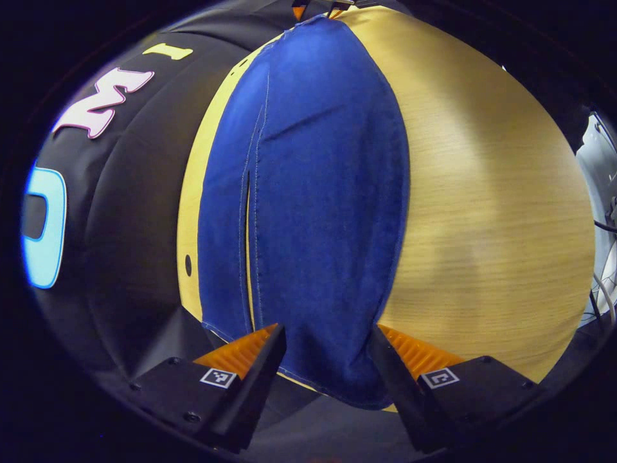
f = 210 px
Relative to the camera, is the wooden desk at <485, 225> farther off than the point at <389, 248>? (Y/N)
N
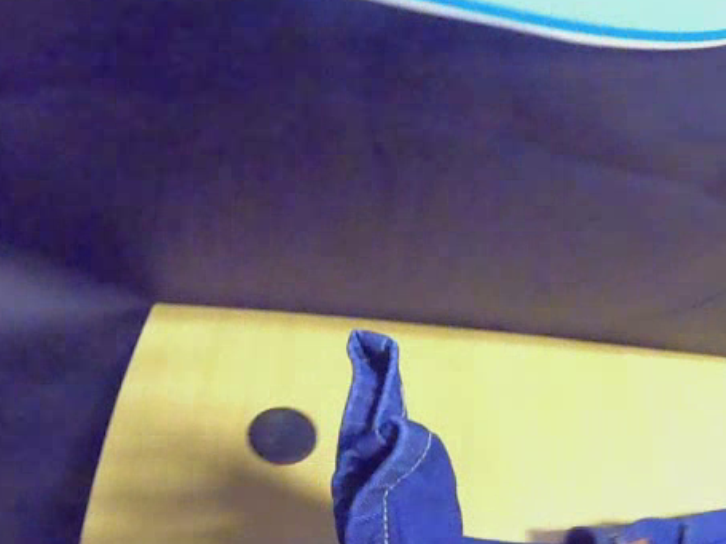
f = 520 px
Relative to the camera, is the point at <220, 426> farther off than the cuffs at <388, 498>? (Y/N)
Y
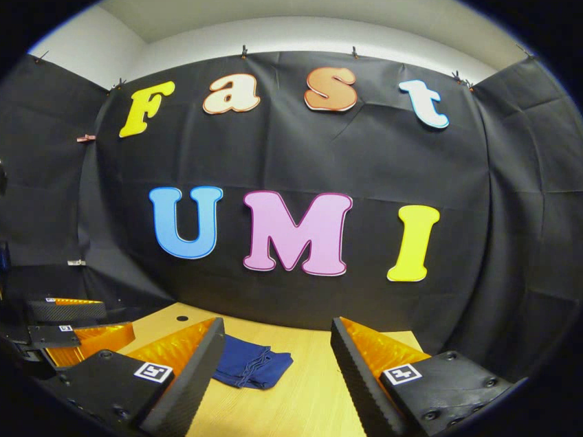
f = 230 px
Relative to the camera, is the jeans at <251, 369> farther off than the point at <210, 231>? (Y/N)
N
